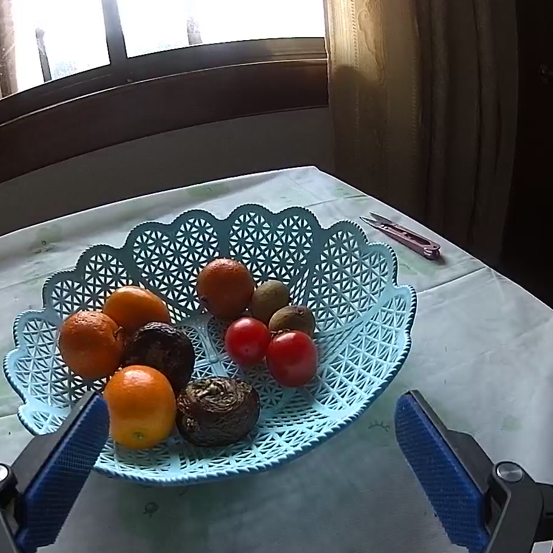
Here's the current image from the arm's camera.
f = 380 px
Prompt: To pick up the red tomato at 291,354, how wide is it across? Measure in metres. Leave out the unit.
Response: 0.027

Prompt: How far is the orange-yellow fruit at 139,395 located from the blue lattice basket at 345,277? Measure in metres. Leave out the unit.
Response: 0.142

